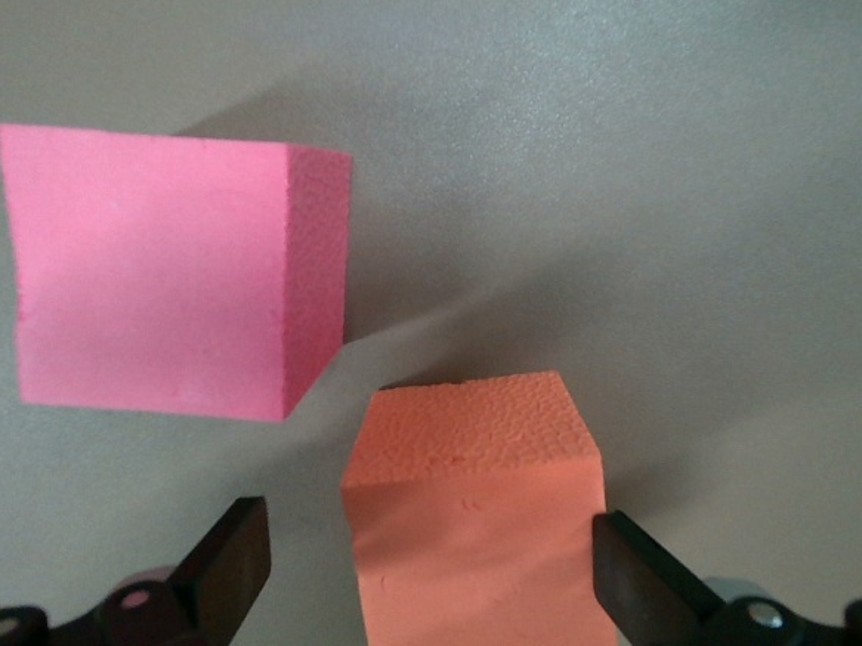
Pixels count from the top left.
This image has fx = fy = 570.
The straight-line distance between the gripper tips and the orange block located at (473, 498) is 4 centimetres.
